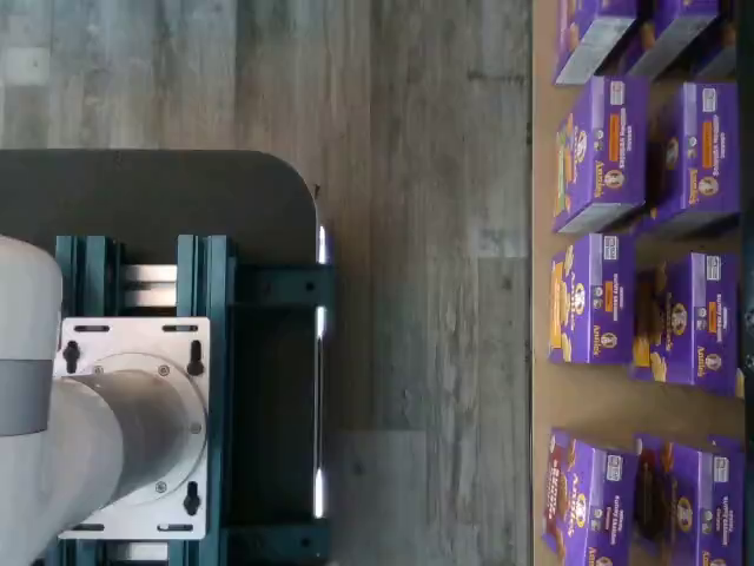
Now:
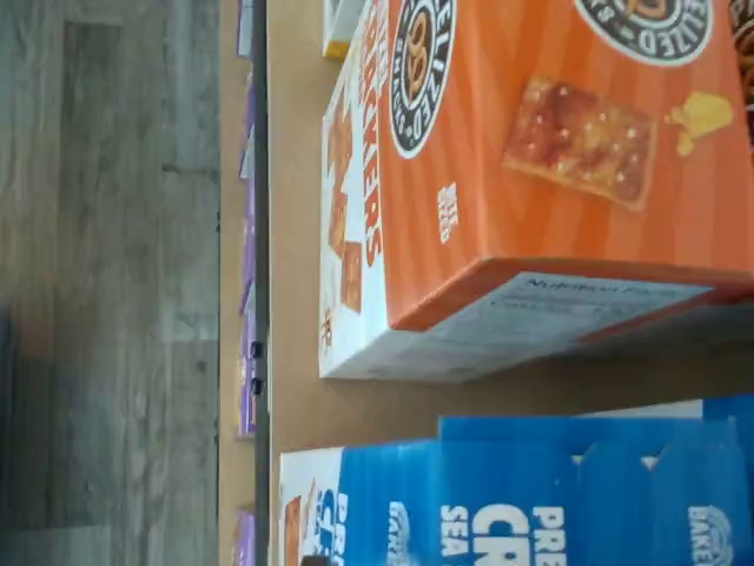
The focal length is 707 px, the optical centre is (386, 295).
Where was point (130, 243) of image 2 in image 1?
[437, 157]
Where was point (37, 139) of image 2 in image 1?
[349, 53]
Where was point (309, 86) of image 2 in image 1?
out of view
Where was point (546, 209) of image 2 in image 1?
out of view
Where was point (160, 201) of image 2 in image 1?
[466, 112]
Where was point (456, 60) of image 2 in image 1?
out of view
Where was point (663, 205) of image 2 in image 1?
out of view
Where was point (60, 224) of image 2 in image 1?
[373, 140]
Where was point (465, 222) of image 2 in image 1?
out of view
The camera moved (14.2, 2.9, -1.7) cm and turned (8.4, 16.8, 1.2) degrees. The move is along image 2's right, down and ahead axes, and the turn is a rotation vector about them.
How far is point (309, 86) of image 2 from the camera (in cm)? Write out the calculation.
In image 1: out of view, so can't triangulate
Depth ≈ 37.9 cm
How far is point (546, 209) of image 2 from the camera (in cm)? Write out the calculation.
In image 1: out of view, so can't triangulate
Depth ≈ 15.1 cm
